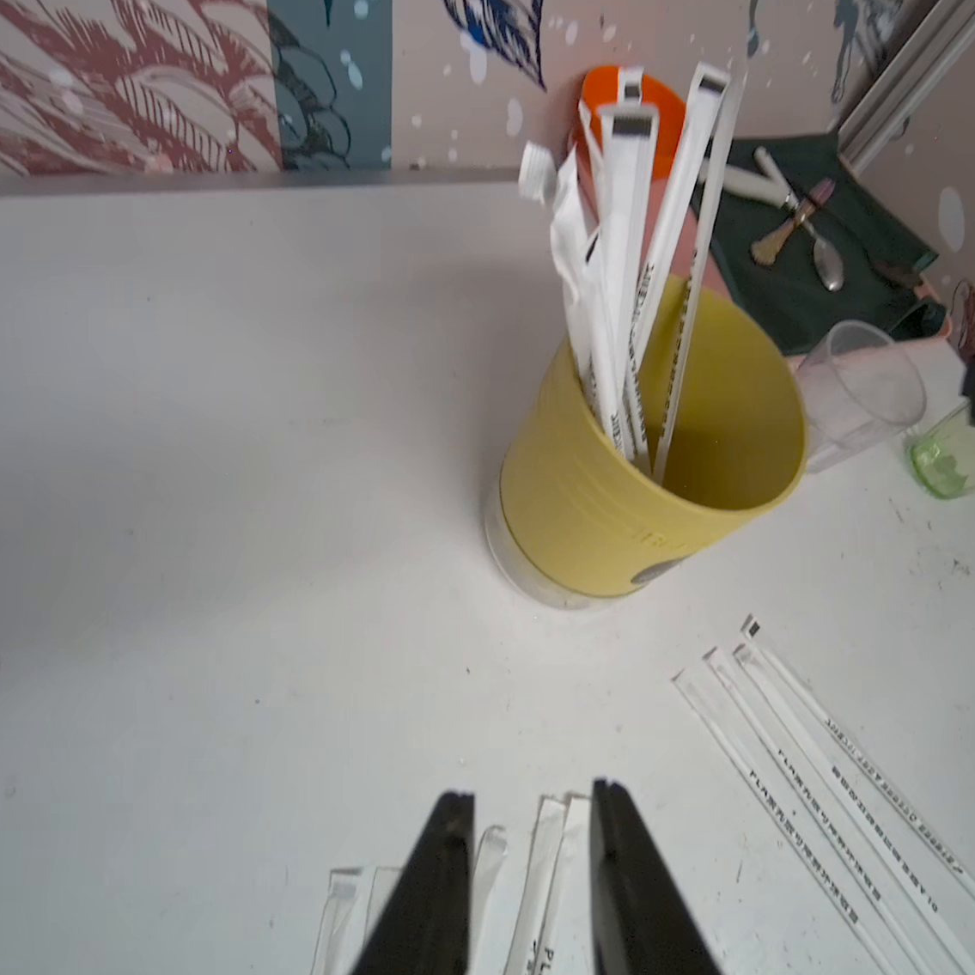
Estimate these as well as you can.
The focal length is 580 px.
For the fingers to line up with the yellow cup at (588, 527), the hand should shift 0.9 in right.
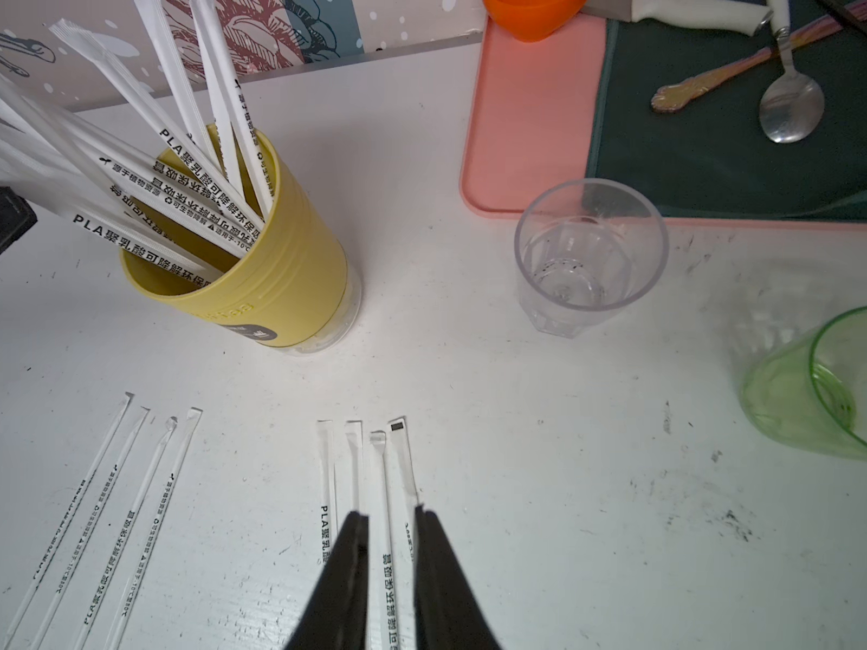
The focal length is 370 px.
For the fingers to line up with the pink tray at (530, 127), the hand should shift 5.4 in right.
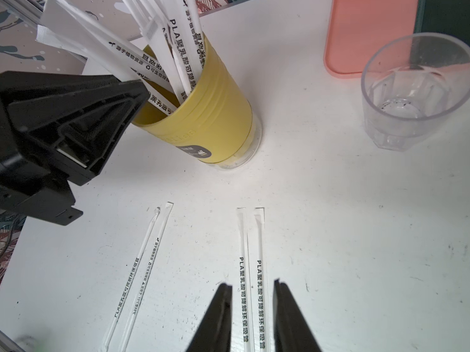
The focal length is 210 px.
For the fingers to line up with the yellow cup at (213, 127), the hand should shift 1.6 in left.
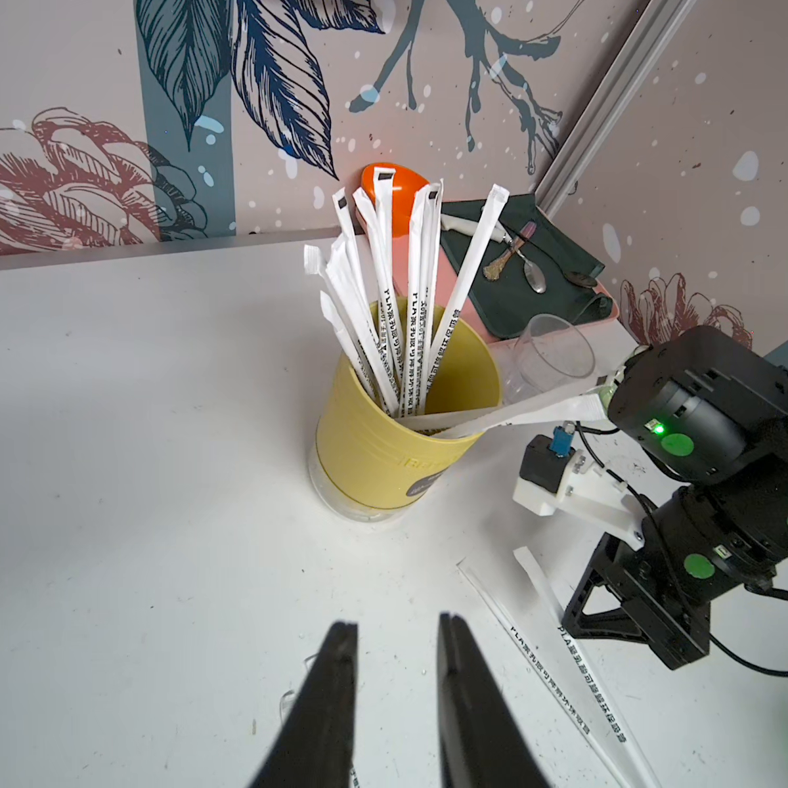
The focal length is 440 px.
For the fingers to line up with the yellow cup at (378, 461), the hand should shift 0.6 in left.
